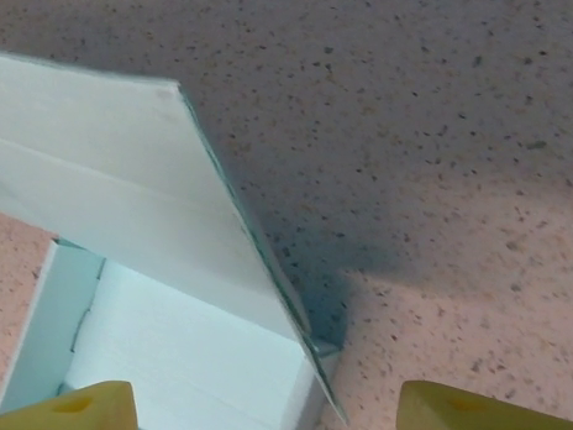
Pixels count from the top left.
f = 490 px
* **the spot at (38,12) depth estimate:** 33 cm
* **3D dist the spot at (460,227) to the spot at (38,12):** 31 cm
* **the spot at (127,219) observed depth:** 14 cm
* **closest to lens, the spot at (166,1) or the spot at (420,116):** the spot at (420,116)
